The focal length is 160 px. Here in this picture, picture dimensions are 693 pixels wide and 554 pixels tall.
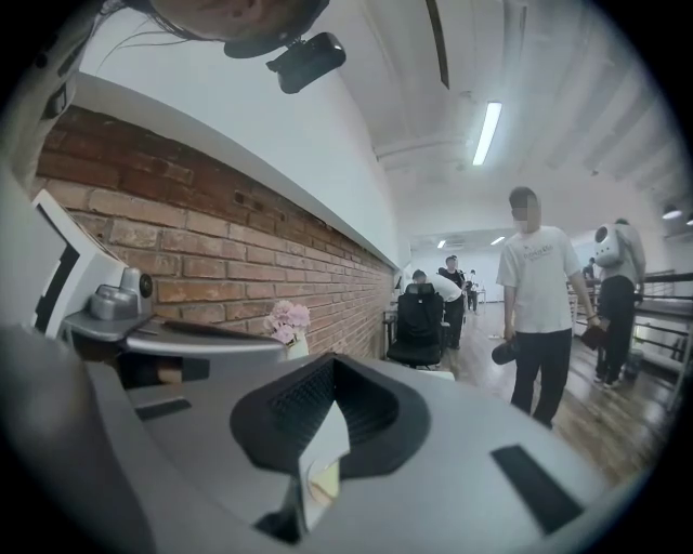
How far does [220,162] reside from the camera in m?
0.346

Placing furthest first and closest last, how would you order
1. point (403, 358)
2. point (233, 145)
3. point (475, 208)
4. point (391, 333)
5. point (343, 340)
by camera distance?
point (475, 208) > point (391, 333) > point (403, 358) > point (343, 340) > point (233, 145)

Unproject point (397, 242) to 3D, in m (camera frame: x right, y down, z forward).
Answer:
(0.923, -0.570, 2.629)

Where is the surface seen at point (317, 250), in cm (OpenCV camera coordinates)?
(-12.3, -13.0, 79.2)

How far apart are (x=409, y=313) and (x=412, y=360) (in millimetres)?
557

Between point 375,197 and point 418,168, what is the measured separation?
1676mm

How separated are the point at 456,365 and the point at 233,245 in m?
2.417

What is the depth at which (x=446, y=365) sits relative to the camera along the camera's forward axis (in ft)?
5.497

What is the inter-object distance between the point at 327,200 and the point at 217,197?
0.410 m

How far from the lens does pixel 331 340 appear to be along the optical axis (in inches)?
34.25

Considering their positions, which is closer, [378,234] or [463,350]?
[378,234]

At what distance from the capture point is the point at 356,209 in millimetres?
942

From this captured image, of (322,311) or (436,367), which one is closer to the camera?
(322,311)

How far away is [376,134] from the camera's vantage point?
1730 millimetres

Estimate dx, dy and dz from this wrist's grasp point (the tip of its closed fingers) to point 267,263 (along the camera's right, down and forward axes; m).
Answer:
(-0.246, -0.098, 0.417)

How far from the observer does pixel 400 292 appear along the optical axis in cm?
268.8

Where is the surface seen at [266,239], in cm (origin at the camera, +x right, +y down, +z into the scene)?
(-25.9, -12.7, 52.1)

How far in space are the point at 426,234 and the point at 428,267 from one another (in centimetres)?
177.8

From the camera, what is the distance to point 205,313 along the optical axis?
1.085 ft

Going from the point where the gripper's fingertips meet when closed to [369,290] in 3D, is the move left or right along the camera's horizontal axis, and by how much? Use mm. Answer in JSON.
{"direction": "right", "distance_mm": 260}

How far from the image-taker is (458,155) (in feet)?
5.764

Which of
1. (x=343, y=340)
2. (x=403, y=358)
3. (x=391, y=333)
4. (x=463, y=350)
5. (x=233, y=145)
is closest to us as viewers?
(x=233, y=145)

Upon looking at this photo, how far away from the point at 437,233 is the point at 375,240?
6.929 ft

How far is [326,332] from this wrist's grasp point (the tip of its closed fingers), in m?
0.762

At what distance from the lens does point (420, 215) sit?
2800 millimetres

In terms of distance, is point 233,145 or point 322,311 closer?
point 233,145

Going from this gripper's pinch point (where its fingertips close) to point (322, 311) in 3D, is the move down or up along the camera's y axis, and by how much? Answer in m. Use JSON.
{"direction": "down", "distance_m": 0.118}
